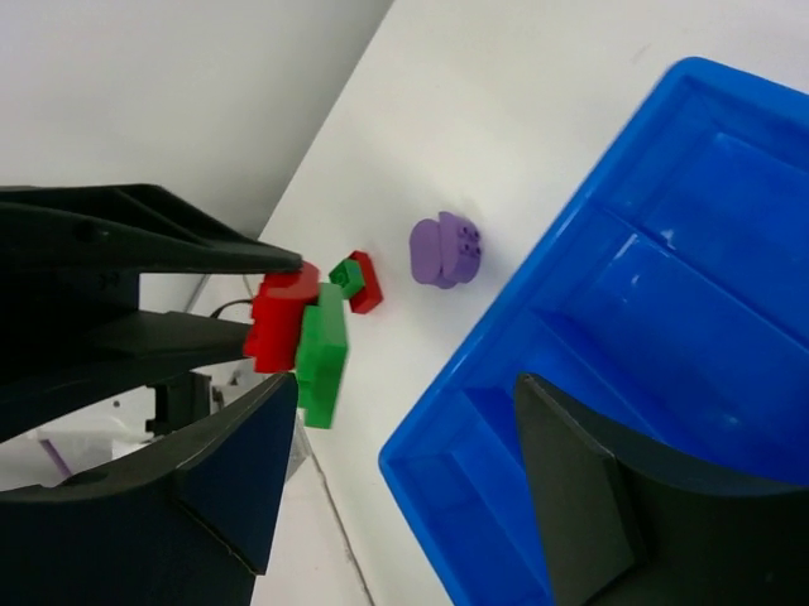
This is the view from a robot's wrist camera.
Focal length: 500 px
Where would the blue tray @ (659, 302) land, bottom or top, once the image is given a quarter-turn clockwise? bottom
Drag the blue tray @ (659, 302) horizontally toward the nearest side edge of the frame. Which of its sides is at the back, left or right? left
